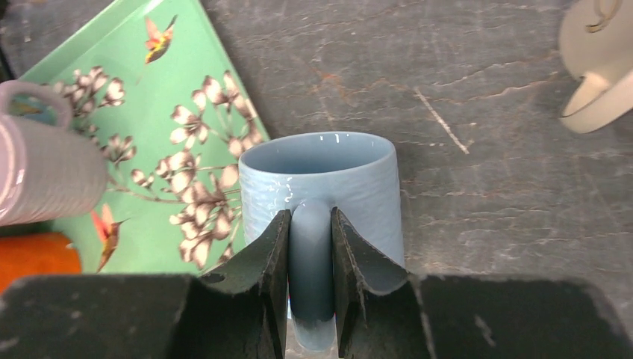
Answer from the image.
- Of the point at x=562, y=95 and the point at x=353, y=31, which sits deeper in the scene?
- the point at x=353, y=31
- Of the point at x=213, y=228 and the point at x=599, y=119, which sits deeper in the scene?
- the point at x=213, y=228
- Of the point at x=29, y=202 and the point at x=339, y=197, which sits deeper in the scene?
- the point at x=29, y=202
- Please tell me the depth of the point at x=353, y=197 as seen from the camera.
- approximately 6.0 inches
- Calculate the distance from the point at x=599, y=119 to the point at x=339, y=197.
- approximately 5.9 inches
